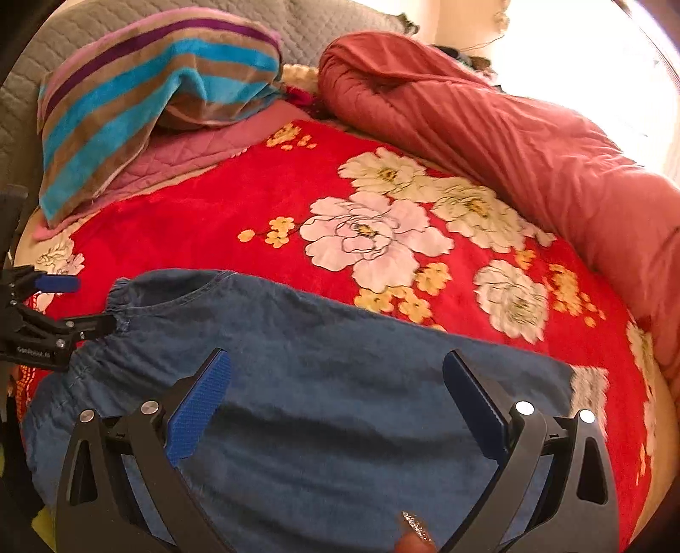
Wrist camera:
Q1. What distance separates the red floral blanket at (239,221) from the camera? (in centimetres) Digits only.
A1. 27.8

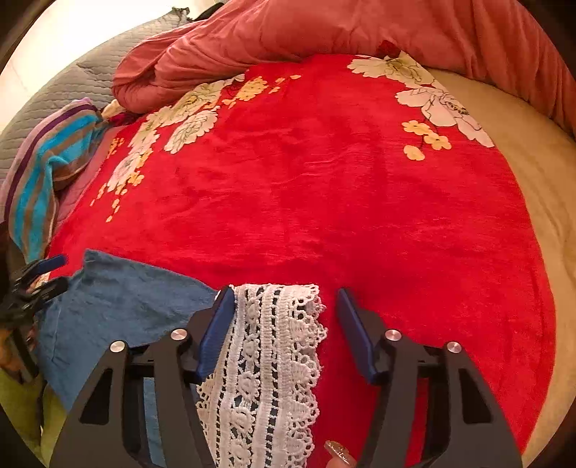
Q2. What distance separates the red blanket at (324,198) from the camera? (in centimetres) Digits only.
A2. 15.1

